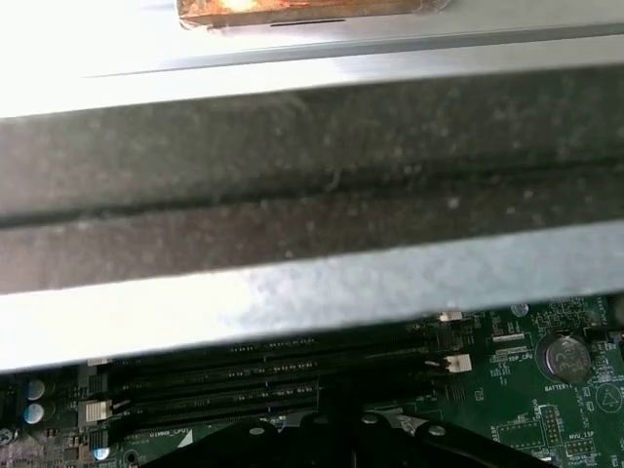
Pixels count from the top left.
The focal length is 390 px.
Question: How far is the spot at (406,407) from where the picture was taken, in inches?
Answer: roughly 7 in

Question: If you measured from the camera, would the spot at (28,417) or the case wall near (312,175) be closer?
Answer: the case wall near (312,175)

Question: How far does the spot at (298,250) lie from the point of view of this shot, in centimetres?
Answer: roughly 3 cm

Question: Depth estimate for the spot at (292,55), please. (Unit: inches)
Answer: roughly 9 in

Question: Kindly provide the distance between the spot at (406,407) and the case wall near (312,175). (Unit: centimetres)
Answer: roughly 16 cm

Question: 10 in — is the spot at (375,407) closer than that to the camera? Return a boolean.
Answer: true

